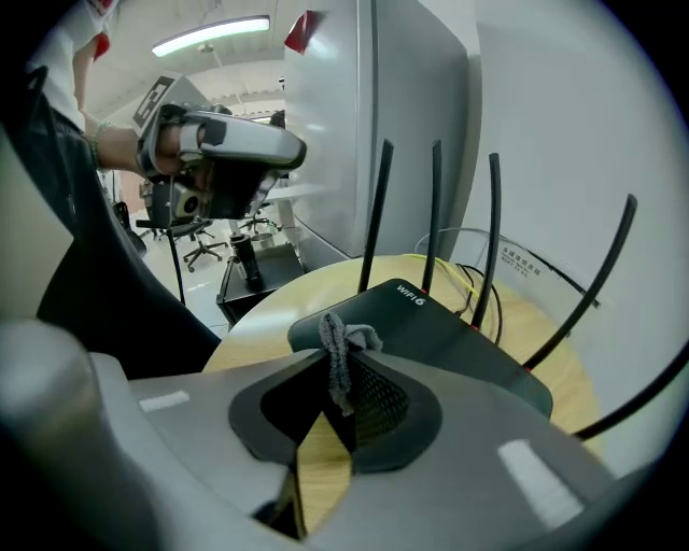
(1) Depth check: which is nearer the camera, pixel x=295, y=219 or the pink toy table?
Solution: Not visible
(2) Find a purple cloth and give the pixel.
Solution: Not in view
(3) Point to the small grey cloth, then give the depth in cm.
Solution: x=338, y=352, 10.0 cm
